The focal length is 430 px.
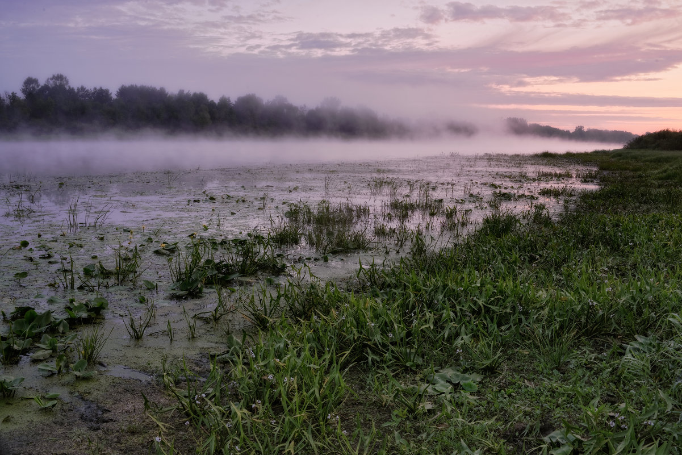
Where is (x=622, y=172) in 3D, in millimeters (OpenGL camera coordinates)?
(13940, 2704, -21078)

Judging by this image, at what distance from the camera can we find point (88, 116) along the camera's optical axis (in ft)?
208

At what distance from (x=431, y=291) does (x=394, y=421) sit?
1.87m

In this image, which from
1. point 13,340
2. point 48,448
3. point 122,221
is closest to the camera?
point 48,448

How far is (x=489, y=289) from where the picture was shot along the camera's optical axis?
423 cm

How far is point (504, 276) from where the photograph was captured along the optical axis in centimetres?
521

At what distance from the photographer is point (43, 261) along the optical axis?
5.81 metres

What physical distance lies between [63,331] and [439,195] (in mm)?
11091

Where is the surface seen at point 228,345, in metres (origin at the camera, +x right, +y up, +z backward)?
(-0.98, -1.03, -3.72)

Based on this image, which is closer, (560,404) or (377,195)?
(560,404)

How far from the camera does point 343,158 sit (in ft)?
102

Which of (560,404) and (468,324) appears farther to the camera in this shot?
(468,324)

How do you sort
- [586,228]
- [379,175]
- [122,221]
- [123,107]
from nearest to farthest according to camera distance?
[586,228], [122,221], [379,175], [123,107]

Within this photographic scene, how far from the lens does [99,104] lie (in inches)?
2571

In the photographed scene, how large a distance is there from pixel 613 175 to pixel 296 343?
20922mm

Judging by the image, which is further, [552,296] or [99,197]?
[99,197]

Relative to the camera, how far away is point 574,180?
60.5 ft

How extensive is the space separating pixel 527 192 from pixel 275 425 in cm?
1345

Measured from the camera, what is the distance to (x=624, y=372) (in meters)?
2.97

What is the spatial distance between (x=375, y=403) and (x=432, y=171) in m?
19.7

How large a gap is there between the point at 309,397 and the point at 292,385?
0.50 feet

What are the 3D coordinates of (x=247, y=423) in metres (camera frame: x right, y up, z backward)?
(-0.60, -1.26, -2.74)

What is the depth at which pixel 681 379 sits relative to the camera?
285 centimetres
